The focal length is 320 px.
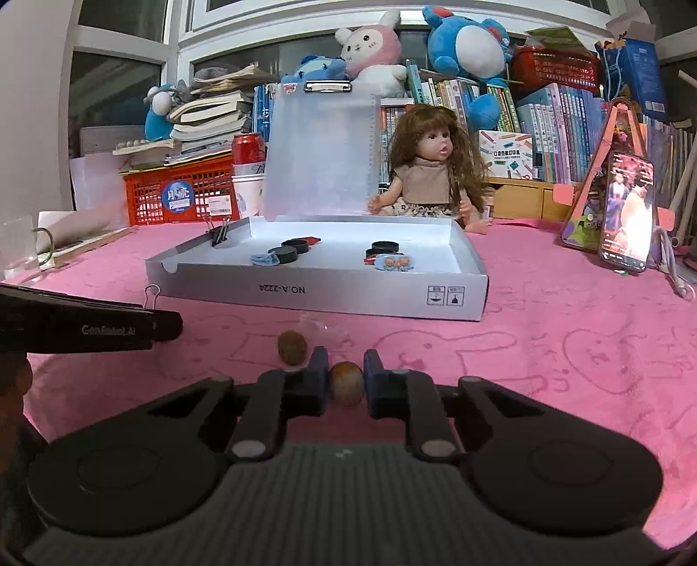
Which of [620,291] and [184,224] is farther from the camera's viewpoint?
[184,224]

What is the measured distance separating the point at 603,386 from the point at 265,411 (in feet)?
0.613

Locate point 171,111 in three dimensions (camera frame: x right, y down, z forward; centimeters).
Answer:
(-44.0, -42.1, 66.1)

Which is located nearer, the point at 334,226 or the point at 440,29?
the point at 334,226

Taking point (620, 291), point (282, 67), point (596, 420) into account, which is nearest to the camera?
point (596, 420)

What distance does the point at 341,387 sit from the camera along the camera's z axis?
120 mm

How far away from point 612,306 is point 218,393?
0.325 m

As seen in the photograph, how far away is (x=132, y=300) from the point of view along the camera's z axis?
269 millimetres

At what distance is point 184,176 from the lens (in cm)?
67.6

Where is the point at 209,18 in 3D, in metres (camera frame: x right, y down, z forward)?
(-0.425, -0.814, 0.706)

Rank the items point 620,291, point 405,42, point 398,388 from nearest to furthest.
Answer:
point 398,388 < point 620,291 < point 405,42

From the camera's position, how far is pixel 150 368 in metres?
0.174

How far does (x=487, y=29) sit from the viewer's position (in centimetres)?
54.2

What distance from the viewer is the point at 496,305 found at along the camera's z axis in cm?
24.9

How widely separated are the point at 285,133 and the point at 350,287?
0.495 metres

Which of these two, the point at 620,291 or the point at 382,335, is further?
the point at 620,291

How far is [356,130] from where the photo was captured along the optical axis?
0.597 meters

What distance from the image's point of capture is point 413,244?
41.6 centimetres

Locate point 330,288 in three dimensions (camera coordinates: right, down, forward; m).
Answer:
(-0.011, 0.008, 0.236)

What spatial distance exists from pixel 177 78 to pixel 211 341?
104.4 centimetres

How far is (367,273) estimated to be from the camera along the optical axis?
0.227 m

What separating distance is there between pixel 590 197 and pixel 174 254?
564mm

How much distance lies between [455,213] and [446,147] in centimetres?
11.8
